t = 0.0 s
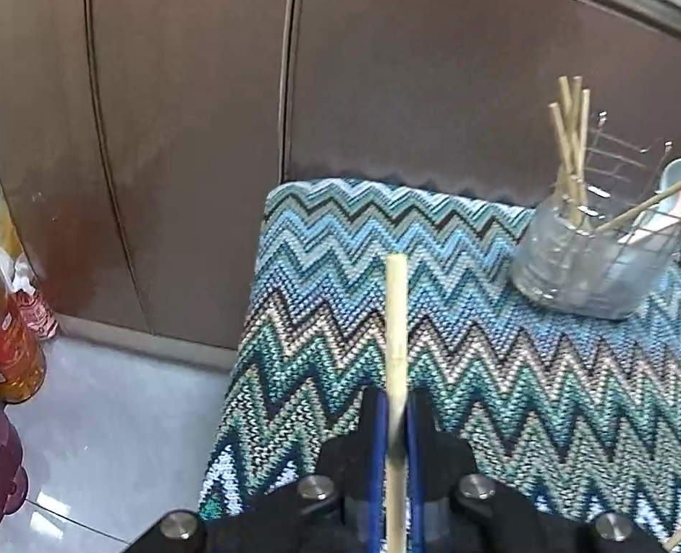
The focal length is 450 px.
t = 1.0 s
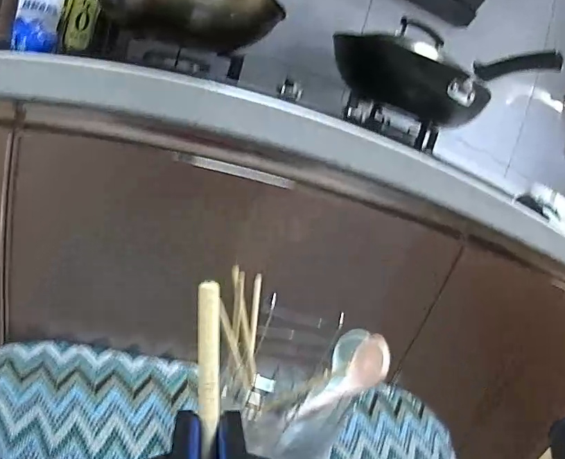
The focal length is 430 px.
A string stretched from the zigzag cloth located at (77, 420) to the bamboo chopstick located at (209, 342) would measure 34.9 cm.
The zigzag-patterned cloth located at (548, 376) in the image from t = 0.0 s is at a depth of 32.1 cm.
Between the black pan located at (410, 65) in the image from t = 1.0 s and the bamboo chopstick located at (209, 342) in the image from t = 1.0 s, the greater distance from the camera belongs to the black pan.
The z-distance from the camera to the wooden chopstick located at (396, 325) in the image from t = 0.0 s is 12.8 cm.
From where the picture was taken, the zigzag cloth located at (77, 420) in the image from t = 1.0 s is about 36.9 cm away.
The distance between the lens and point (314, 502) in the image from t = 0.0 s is 7.7 cm.
